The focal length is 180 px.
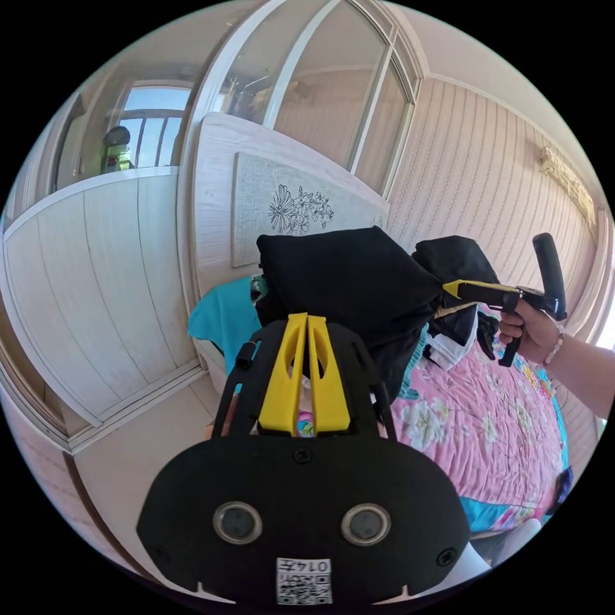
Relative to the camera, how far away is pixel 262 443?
49 mm

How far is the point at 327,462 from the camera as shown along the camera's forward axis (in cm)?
4.4

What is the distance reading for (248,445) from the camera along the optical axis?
4.8cm

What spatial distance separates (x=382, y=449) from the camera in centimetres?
4.6

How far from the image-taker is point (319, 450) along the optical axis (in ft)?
0.156

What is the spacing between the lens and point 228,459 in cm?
4.2

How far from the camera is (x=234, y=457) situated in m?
0.043

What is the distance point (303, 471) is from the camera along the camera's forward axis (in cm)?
4.1
